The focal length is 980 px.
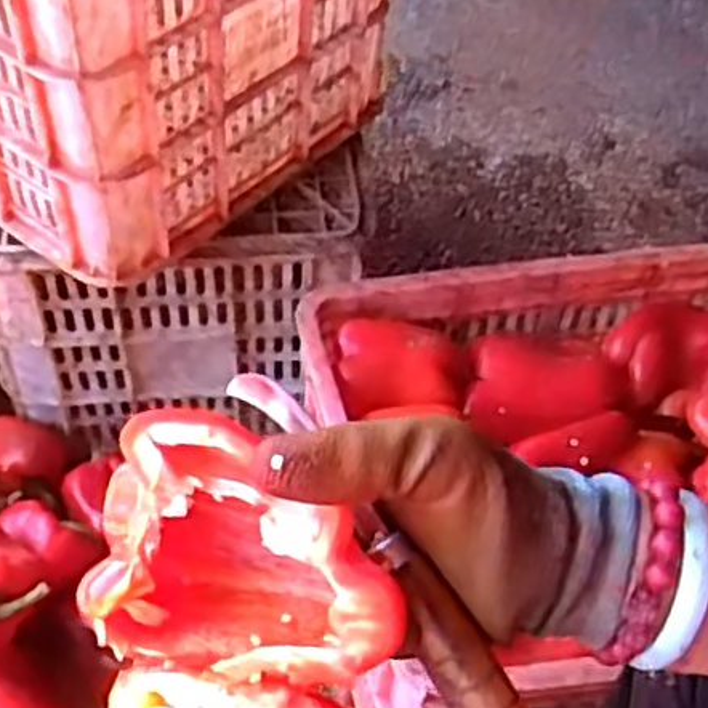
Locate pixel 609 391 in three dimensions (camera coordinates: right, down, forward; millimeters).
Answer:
(197, 31, 776)

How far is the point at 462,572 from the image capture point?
0.360 m

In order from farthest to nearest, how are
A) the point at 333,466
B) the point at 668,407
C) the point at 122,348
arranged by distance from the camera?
1. the point at 122,348
2. the point at 668,407
3. the point at 333,466

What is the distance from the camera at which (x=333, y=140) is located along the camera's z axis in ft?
2.939

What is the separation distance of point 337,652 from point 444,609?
4.9 centimetres

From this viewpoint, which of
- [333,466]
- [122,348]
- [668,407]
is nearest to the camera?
[333,466]

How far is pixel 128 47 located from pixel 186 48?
0.056 meters

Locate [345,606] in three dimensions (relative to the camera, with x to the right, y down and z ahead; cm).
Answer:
(-0.3, 8.8, 33.6)

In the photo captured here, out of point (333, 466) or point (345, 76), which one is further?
point (345, 76)

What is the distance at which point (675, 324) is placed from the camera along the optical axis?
2.690ft

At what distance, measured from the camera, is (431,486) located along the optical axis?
0.341 meters

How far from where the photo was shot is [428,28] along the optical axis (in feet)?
5.408

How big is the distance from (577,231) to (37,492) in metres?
0.775

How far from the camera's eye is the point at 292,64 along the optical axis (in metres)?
0.792

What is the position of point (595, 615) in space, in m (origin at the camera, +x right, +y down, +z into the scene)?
(0.092, 0.100, 0.371)

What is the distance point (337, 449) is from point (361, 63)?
2.037 ft

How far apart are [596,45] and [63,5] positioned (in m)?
1.184

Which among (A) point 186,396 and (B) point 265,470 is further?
(A) point 186,396

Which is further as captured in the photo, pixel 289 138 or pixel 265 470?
pixel 289 138

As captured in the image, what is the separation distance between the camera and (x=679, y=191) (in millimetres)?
1374

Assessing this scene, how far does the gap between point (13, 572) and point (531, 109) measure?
1.052 metres

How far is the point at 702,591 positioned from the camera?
358 millimetres

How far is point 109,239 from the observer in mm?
728
